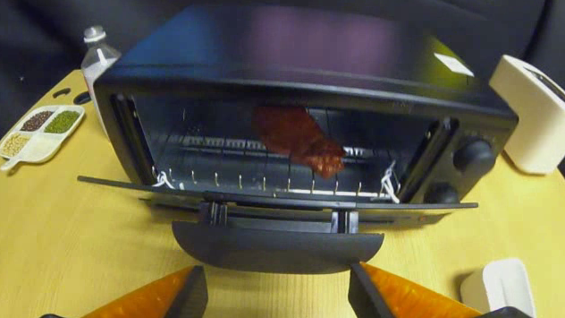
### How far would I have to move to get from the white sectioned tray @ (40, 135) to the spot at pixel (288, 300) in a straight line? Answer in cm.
~46 cm

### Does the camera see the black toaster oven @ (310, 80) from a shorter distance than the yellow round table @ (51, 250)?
Yes

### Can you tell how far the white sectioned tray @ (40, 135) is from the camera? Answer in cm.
~36 cm

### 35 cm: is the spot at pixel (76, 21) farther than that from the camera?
Yes

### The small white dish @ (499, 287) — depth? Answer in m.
~0.20 m

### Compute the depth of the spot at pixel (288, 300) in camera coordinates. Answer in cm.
~23 cm

